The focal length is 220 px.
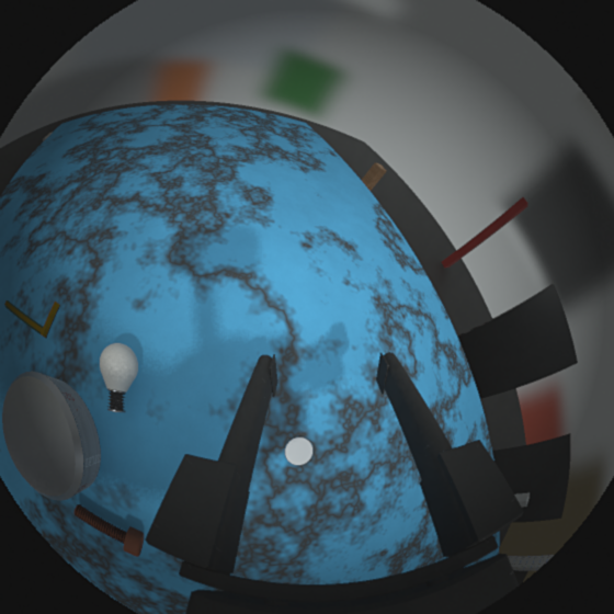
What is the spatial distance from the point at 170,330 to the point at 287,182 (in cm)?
26.7

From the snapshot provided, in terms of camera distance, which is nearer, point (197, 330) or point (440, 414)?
point (197, 330)

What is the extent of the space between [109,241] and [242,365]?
177 mm

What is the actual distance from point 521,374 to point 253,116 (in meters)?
1.841

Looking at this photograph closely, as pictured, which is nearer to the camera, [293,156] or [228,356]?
[228,356]

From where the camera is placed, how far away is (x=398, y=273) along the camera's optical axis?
0.307 meters

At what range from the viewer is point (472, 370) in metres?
1.195

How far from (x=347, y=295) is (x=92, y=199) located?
329 millimetres

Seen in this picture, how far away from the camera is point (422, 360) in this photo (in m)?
0.248

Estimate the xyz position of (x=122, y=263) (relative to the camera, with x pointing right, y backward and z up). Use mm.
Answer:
(-163, -141, 38)

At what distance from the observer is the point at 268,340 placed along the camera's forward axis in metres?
0.175

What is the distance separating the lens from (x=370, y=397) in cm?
19.1

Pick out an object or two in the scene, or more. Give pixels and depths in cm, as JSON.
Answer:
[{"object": "bulb", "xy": [117, 373], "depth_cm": 9.2}, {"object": "coin", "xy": [298, 451], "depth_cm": 14.1}]

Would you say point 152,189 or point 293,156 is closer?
point 152,189

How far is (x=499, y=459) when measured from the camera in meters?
1.169

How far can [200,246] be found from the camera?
0.184m

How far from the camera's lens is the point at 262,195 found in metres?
0.254

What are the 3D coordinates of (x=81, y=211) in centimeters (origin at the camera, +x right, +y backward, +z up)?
(-25.1, -13.1, 10.7)
